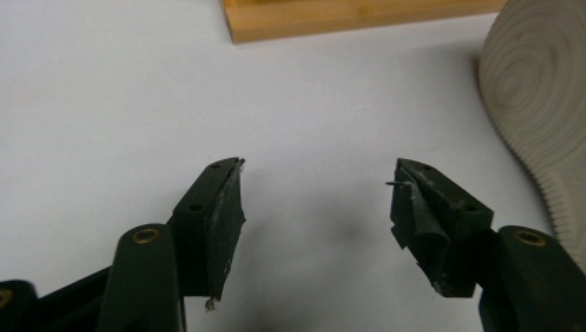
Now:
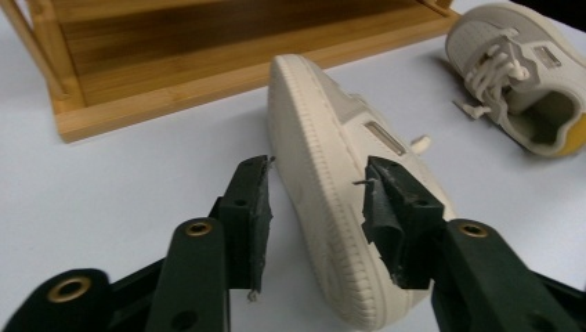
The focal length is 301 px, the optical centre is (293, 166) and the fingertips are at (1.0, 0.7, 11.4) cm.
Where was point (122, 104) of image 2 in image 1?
[297, 8]
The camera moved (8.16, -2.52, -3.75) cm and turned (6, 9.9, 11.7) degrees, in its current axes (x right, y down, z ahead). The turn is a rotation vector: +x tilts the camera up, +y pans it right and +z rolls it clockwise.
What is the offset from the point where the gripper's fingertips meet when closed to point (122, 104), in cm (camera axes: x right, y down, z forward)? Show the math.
Match in image 1: (297, 8)
Lens distortion: small
With the camera's turn undone = (297, 8) rotated by (-6, -9.9, -11.7) degrees = (218, 51)
Shift in x = 218 - 122 = 96 px
Pixels from centre = 218 - 293 = -75 px
Depth = (focal length * move right - pixels from centre * move ahead) / shift = (301 * 8.16 - (-75) * (-3.75)) / 96 = (2456.16 - 281.25) / 96 = 2174.91 / 96 = 22.7 cm
Right of the camera = (x - centre x) * depth / focal length = (122 - 293) * 22.7 / 301 = -12.9 cm
Down from the camera = (y - centre y) * depth / focal length = (104 - 166) * 22.7 / 301 = -4.7 cm
Offset = (right, down, depth) - fingertips = (-12.9, -4.7, 22.7) - (1.0, 0.7, 11.4) = (-13.9, -5.4, 11.3) cm
If I closed now, would that point be between the fingertips? no
